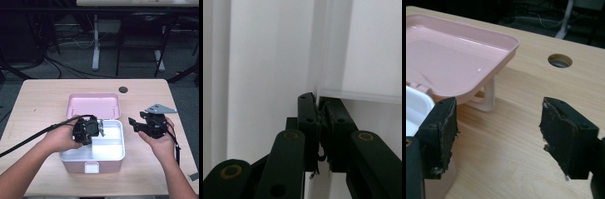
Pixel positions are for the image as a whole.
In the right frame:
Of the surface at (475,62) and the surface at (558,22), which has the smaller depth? Should be the surface at (475,62).
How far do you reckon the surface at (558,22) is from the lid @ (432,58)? approx 182.6 centimetres
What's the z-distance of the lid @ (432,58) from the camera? Maybe 25.0 centimetres.
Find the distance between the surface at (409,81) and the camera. Roughly 16.8 centimetres.
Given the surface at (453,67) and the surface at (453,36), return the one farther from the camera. It would be the surface at (453,36).
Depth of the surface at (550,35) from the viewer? The camera is 168.0 centimetres from the surface at (550,35).
